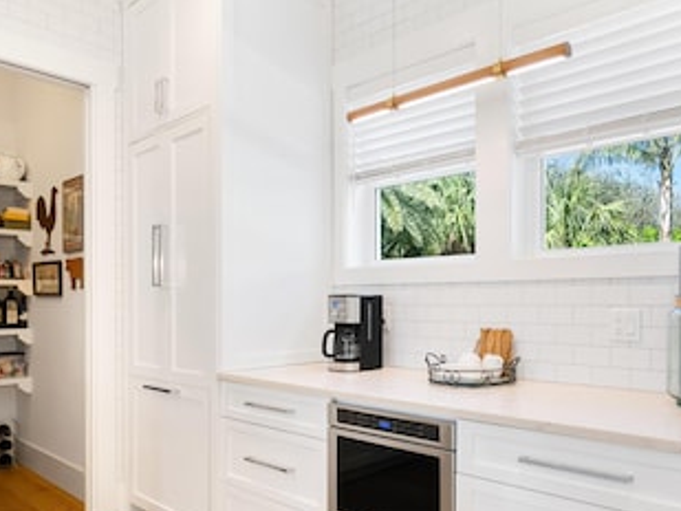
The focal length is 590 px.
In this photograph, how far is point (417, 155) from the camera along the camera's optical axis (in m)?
2.94

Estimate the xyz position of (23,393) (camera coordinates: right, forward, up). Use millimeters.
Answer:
(-2256, 5056, -1044)

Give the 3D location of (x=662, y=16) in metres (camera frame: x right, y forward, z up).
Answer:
(1.14, 1.95, 0.85)

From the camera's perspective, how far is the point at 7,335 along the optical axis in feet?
16.7

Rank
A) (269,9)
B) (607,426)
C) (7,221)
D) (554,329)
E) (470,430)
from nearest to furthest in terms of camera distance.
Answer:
(607,426), (470,430), (554,329), (269,9), (7,221)

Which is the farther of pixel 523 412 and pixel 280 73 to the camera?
pixel 280 73

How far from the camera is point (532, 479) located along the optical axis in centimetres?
156

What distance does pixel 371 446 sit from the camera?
2.07 metres

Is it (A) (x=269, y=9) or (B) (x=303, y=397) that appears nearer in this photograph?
(B) (x=303, y=397)

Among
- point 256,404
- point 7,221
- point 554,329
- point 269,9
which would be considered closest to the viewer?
point 554,329

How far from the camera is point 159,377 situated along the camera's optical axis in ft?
11.0

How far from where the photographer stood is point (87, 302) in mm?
3698

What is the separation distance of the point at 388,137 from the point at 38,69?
1.92 meters

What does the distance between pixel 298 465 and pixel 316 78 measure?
1.96m

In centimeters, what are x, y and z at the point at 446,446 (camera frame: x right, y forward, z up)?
(34, 180, -60)

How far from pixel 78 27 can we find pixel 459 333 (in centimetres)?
276

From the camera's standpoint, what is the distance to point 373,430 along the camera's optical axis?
6.77ft

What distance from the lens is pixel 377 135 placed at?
314cm

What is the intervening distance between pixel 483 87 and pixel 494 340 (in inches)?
43.2

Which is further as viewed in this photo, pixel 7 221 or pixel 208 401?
pixel 7 221

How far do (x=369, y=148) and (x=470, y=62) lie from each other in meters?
0.77

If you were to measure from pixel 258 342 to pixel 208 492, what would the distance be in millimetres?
729

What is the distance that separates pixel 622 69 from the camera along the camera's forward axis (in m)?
2.07
